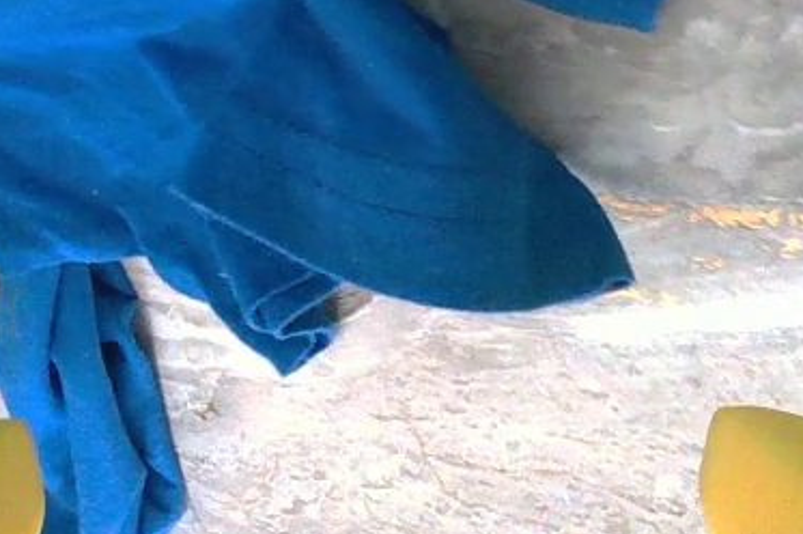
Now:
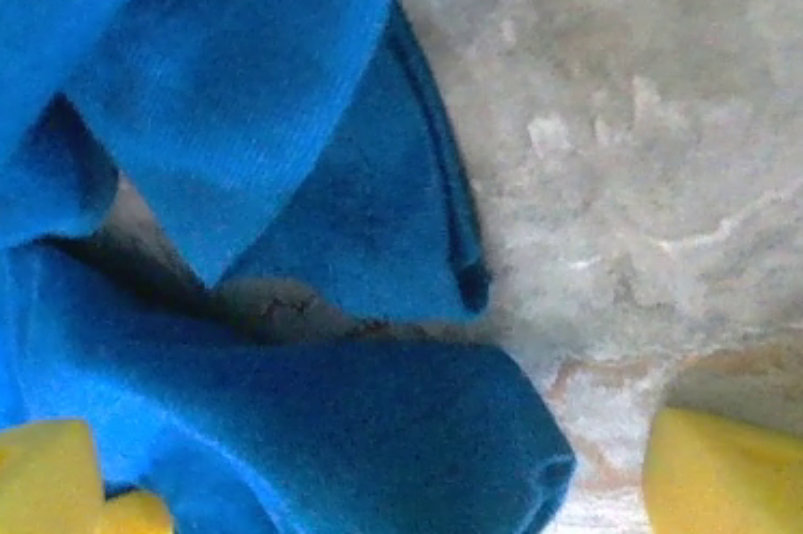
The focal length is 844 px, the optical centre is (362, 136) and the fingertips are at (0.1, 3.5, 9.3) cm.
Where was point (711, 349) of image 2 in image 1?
[727, 206]
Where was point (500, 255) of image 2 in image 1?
[595, 106]
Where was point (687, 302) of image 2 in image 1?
[731, 171]
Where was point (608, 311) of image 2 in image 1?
[662, 166]
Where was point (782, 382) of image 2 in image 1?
[766, 237]
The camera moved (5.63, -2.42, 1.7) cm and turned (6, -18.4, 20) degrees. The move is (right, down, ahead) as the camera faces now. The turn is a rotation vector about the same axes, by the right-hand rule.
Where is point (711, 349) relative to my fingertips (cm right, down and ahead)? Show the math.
In image 1: (727, 206)
Lens distortion: small
Without the rotation = (727, 206) rotated by (-6, 18.4, -20) degrees = (1135, 106)
Shift in x = 1135 - 711 = 424 px
Pixels from centre = 1135 - 362 = 773 px
Depth = (focal length * move right - pixels from centre * move ahead) / shift = (844 * 5.63 - 773 * 1.7) / 424 = (4751.72 - 1314.1) / 424 = 3437.62 / 424 = 8.1 cm
Right of the camera = (x - centre x) * depth / focal length = (711 - 362) * 8.1 / 844 = 3.3 cm
Down from the camera = (y - centre y) * depth / focal length = (349 - 136) * 8.1 / 844 = 2.0 cm
Offset = (right, down, depth) - fingertips = (3.3, 2.0, 8.1) - (0.1, 3.5, 9.3) = (3.2, -1.5, -1.2) cm
If I closed now, would that point be between the fingertips? maybe
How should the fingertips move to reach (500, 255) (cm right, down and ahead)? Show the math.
In image 1: (595, 106)
Lens distortion: small
Without the rotation = (595, 106) rotated by (-6, 18.4, -20) degrees = (907, 54)
Shift in x = 907 - 500 = 407 px
Pixels from centre = 907 - 362 = 545 px
Depth = (focal length * move right - pixels from centre * move ahead) / shift = (844 * 5.63 - 545 * 1.7) / 407 = (4751.72 - 926.5) / 407 = 3825.22 / 407 = 9.4 cm
Right of the camera = (x - centre x) * depth / focal length = (500 - 362) * 9.4 / 844 = 1.5 cm
Down from the camera = (y - centre y) * depth / focal length = (255 - 136) * 9.4 / 844 = 1.3 cm
Offset = (right, down, depth) - fingertips = (1.5, 1.3, 9.4) - (0.1, 3.5, 9.3) = (1.4, -2.2, 0.1) cm
If I closed now, would that point be between the fingertips? no
